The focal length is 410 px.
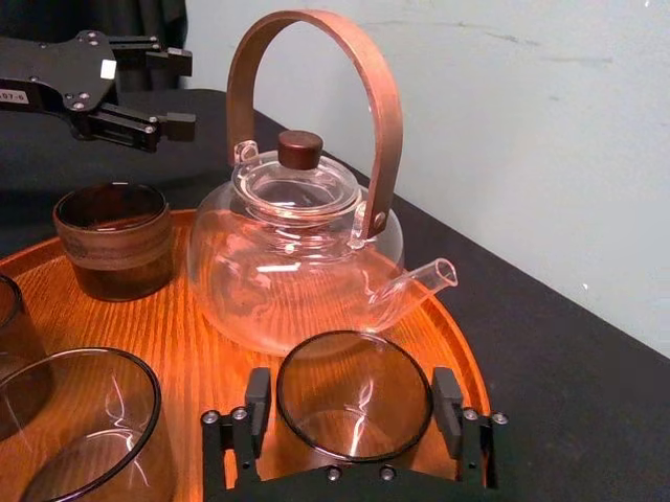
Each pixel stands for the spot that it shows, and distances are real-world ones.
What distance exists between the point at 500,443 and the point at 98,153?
20.53 inches

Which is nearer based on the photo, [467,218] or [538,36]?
[538,36]

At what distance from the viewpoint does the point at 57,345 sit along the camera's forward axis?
24.8cm

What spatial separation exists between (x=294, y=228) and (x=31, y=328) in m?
0.142

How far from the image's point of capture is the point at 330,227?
233 mm

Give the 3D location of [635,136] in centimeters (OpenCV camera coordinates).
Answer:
(21.0, -8.5, 28.8)

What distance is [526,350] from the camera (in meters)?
0.289

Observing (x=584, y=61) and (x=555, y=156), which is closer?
(x=584, y=61)

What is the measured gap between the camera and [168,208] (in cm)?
28.2

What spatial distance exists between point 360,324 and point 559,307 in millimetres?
191

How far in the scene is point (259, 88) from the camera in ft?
2.237

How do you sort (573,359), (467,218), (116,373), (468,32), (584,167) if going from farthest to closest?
(467,218)
(468,32)
(584,167)
(573,359)
(116,373)

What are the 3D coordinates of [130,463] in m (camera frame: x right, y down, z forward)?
(-0.071, 0.071, 0.139)

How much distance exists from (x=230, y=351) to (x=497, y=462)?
0.560 feet

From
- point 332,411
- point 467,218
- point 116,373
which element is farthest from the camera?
point 467,218

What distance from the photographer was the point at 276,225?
232mm

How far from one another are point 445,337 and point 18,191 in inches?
16.43

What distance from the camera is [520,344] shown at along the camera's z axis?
294mm

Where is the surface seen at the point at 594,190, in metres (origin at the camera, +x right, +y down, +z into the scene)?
(0.200, -0.052, 0.318)

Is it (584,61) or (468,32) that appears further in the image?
(468,32)

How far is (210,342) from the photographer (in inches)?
10.32

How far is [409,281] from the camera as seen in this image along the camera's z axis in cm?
22.1

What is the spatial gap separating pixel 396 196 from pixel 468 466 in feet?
1.207
